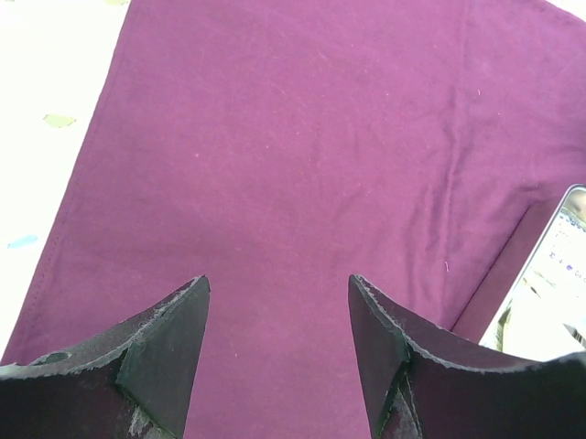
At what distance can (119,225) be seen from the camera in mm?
238

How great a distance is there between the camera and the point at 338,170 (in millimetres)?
303

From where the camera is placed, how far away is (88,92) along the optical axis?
0.814ft

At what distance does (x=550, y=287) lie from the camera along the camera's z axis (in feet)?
1.070

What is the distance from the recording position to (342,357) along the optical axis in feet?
0.891

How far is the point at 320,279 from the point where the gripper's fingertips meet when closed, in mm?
134

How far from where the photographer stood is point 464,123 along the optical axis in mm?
363

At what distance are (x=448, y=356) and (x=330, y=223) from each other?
0.224m

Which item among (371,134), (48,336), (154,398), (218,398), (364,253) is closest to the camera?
(154,398)

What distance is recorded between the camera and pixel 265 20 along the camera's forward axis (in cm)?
30.7

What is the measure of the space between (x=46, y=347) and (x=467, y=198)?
356 mm

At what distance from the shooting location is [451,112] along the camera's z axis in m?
0.360

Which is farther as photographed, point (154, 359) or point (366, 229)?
point (366, 229)

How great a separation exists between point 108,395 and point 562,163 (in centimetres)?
48.9

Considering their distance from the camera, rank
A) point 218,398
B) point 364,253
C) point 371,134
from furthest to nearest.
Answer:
point 371,134, point 364,253, point 218,398

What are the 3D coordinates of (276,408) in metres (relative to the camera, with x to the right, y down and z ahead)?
(-0.016, 0.130, 0.248)

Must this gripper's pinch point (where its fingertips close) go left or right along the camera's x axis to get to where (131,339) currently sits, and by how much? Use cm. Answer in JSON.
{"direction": "left", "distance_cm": 3.1}

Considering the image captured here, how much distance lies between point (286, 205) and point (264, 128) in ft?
0.213

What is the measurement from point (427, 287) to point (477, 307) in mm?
48

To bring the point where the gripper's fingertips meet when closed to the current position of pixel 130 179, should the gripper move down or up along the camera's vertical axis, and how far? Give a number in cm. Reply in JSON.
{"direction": "up", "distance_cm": 5.4}

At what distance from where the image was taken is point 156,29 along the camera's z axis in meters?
0.273

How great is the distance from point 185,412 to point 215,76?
246mm

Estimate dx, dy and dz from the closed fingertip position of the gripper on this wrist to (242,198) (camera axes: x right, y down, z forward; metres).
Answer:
(-0.035, -0.043, 0.122)

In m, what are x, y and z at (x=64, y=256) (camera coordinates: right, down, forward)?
(-0.148, 0.022, 0.224)

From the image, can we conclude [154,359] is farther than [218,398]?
No

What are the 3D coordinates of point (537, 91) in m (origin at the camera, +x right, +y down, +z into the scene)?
(0.280, -0.154, 0.414)
